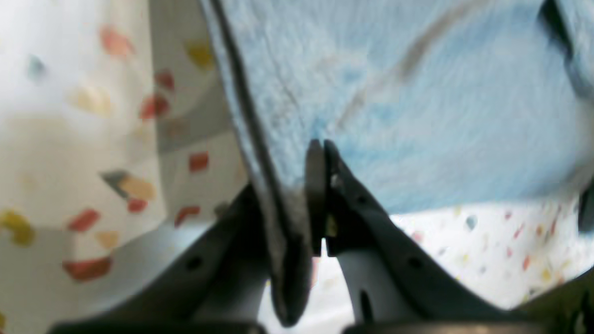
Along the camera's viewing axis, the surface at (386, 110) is 156 millimetres out.
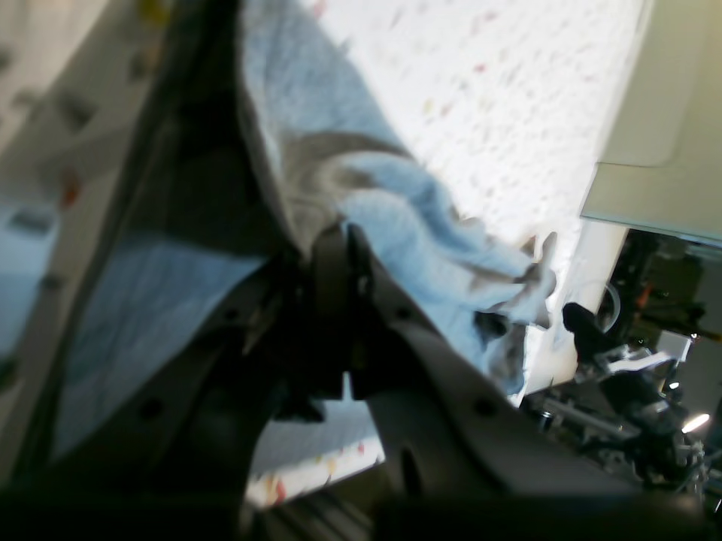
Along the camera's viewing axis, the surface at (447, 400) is 66 millimetres out.
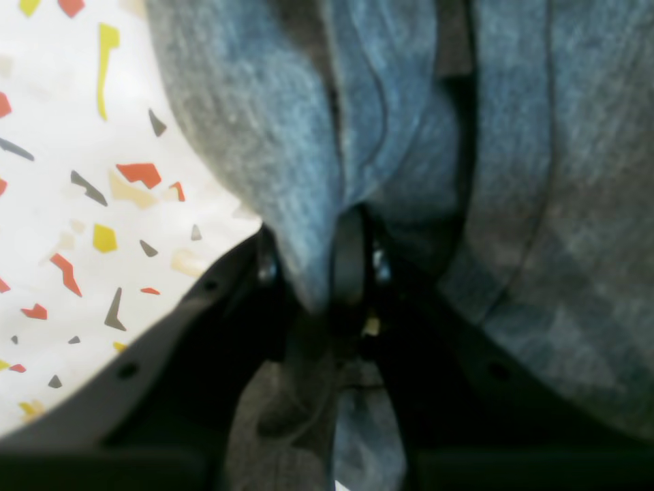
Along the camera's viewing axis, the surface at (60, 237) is 161 millimetres out.
